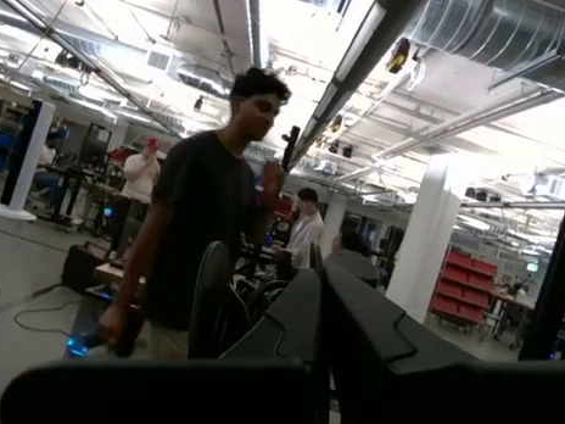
measured distance the spot at x=9, y=312 to the spot at x=80, y=312 (m) ... 0.88
the spot at x=9, y=312 observed depth (m) ... 2.83
which farther the spot at x=34, y=297 or the spot at x=397, y=155 ... spot at x=397, y=155
less depth (the spot at x=313, y=325 vs the spot at x=80, y=312) ... spot at x=313, y=325
the spot at x=504, y=11 camera distance (m) ... 2.32
